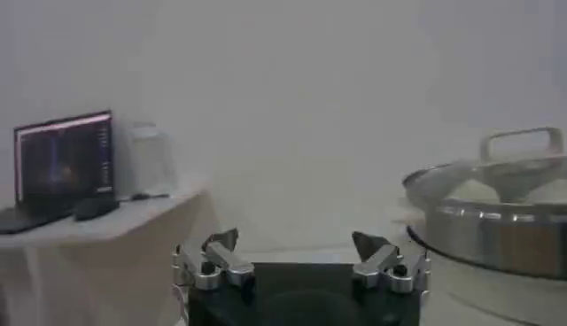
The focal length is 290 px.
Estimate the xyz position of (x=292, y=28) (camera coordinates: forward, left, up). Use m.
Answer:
(0.751, -0.029, 0.347)

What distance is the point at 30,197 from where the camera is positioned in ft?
3.010

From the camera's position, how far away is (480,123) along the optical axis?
0.674m

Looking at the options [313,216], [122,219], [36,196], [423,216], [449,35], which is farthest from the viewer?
[36,196]

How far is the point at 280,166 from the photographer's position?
2.642 ft

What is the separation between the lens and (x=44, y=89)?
930 millimetres

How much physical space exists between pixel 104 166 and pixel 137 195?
167 mm

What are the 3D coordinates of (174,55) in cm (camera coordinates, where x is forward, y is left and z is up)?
(83.0, 30.6, 30.8)

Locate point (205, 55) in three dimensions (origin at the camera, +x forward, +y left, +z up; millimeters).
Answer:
(811, 213, 301)

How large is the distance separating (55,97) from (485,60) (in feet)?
3.974

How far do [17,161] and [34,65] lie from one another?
0.315 metres

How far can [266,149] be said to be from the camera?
0.807m

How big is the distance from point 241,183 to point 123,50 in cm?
52.8

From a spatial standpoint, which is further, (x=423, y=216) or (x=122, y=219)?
(x=122, y=219)

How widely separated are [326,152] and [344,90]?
0.165 meters

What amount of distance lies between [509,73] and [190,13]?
0.806 metres

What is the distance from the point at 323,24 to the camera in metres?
0.732

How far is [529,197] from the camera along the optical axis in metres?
0.473

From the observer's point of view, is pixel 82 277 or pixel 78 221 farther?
pixel 82 277

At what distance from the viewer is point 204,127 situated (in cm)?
83.7

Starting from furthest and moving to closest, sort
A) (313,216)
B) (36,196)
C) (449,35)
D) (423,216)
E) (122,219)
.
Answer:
(36,196)
(313,216)
(449,35)
(122,219)
(423,216)

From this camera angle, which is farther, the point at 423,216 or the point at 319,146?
the point at 319,146

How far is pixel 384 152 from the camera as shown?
29.19 inches
